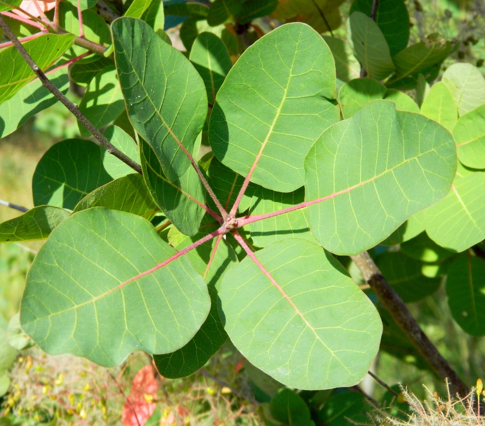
- The thin twig seen at (407, 322) width?
- 7 millimetres
- Say which is nearer to the lens: the small green leaflet seen at (111, 291) or the thin twig seen at (407, 322).
Options: the small green leaflet | the thin twig
- the small green leaflet
- Tell me the distance between the thin twig seen at (407, 322) and the small green leaflet seen at (111, 291).
Options: 78 millimetres | 153 millimetres | 40 millimetres
- 153 millimetres
- What width must the gripper clear to close on the small green leaflet seen at (111, 291)?
Options: 47 millimetres | 90 millimetres
- 47 millimetres
